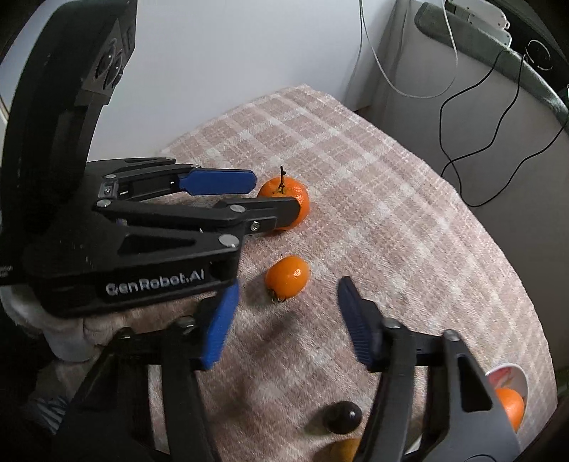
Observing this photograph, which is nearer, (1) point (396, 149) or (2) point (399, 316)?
(2) point (399, 316)

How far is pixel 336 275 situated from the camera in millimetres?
146

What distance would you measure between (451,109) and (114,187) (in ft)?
1.64

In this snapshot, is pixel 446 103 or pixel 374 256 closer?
pixel 374 256

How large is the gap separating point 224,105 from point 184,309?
9.48 inches

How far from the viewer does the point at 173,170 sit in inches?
4.96

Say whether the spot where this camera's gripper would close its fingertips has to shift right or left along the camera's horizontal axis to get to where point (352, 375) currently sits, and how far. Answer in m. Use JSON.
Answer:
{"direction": "right", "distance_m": 0.042}

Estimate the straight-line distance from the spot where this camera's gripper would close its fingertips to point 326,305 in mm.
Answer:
31

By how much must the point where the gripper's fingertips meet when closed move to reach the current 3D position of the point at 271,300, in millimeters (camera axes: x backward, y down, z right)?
(-9, 13, -11)

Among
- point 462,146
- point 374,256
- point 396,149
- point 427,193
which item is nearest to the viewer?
point 374,256

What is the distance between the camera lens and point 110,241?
52 millimetres

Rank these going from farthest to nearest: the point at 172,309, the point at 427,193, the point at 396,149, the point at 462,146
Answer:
the point at 462,146 → the point at 396,149 → the point at 427,193 → the point at 172,309

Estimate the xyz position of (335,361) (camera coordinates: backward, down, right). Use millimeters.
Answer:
(-118, 88, 32)

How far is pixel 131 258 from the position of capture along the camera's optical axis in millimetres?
50

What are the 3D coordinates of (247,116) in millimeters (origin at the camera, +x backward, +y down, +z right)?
(-226, -123, -44)

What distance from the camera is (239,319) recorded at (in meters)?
0.13

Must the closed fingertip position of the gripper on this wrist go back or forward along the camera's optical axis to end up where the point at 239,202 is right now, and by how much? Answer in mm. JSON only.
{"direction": "back", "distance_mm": 23}

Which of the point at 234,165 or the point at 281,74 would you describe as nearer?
the point at 234,165

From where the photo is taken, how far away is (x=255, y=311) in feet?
0.44

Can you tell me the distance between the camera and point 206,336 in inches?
2.68

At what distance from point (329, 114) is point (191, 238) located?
8.84 inches

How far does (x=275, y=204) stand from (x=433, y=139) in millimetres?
437

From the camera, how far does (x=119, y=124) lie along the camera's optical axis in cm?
16.5

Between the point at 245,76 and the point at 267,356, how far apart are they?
29.5 centimetres

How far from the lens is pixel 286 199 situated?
12.5 cm

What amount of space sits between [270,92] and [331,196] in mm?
202

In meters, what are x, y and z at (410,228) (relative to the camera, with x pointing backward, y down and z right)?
(-0.162, 0.004, 0.103)
